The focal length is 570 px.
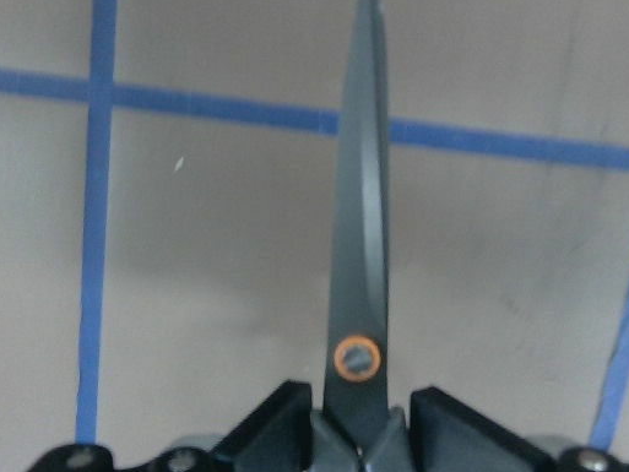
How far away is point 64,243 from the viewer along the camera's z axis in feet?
0.811

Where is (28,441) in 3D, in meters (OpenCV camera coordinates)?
(-0.133, 0.096, 0.262)

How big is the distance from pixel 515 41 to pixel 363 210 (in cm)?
13.7

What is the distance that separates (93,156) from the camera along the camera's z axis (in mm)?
242

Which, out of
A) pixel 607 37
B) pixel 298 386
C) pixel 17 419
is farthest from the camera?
pixel 17 419

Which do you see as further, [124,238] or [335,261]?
[124,238]

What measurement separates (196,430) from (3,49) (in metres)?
0.187

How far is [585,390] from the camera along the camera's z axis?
255 millimetres

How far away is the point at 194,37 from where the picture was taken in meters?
0.234

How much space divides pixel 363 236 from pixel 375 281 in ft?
0.038

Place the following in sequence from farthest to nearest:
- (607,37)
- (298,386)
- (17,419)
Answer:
1. (17,419)
2. (607,37)
3. (298,386)

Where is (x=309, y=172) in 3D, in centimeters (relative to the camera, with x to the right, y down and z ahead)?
(-0.2, -2.7, 24.2)

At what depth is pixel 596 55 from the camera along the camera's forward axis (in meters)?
0.233

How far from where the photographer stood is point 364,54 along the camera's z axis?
14.5cm

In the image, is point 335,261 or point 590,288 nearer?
point 335,261

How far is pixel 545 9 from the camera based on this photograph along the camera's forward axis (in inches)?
9.09

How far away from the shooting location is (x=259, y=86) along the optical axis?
237mm

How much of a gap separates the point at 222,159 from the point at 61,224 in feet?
0.249

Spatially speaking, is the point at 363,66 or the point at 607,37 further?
the point at 607,37

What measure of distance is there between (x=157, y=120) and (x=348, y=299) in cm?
14.0

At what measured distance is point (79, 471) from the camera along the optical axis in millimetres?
96

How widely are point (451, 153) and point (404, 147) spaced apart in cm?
2.0

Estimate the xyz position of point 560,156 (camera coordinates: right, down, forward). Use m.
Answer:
(0.104, -0.034, 0.239)
